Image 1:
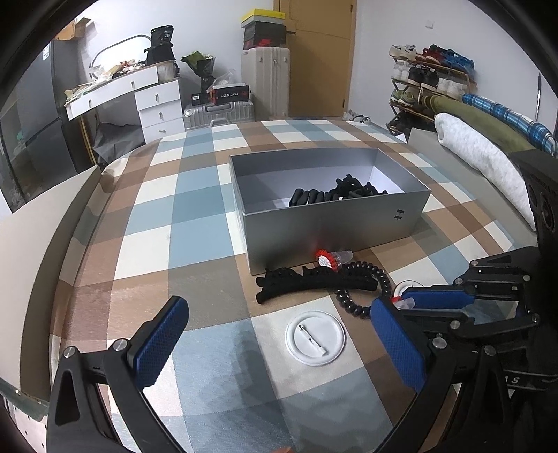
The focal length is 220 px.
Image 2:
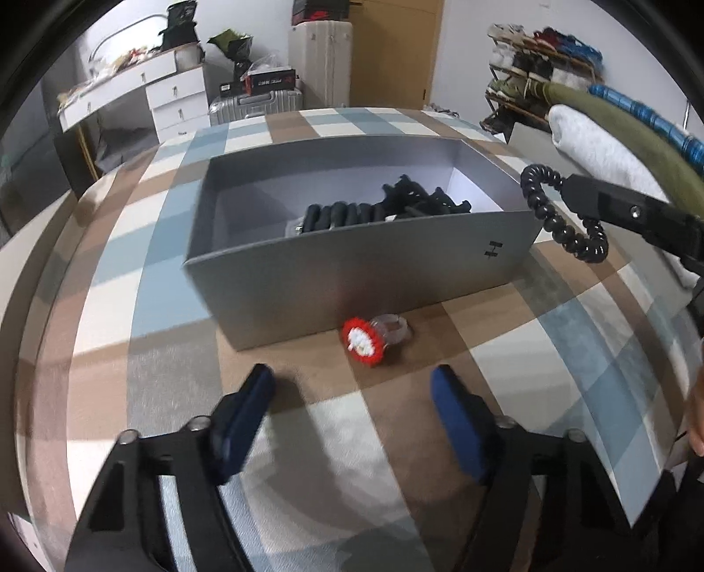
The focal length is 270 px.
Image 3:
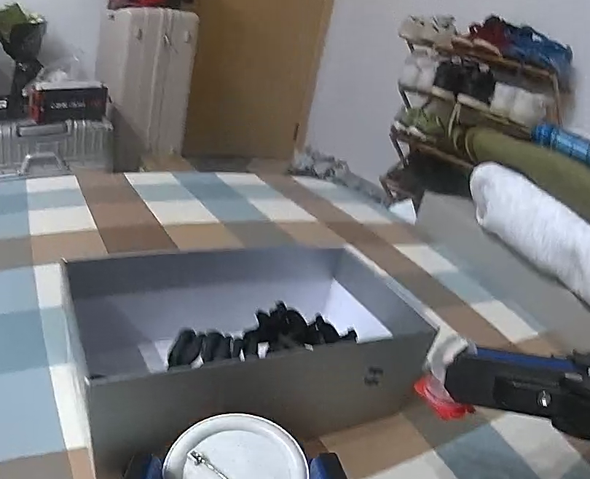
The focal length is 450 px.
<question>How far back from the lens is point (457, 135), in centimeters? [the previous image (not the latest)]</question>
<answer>37.4 centimeters</answer>
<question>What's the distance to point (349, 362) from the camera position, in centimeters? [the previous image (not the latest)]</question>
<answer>13.0 centimeters</answer>
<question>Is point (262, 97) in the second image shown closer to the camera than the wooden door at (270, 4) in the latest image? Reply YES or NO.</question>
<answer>YES</answer>
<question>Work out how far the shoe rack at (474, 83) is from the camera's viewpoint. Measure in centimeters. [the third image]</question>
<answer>140.3 centimeters</answer>
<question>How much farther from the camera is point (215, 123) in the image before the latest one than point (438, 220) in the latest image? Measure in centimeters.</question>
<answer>39.5 centimeters</answer>
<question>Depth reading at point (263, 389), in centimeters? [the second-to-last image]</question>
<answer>10.2 centimeters</answer>
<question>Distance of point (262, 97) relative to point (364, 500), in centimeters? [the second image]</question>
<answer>143.9 centimeters</answer>
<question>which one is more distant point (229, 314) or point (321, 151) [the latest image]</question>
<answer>Point (321, 151)</answer>
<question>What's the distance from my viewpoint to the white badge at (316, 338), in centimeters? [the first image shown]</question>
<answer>13.9 centimeters</answer>
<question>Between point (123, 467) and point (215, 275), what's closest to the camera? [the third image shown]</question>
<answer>Point (123, 467)</answer>
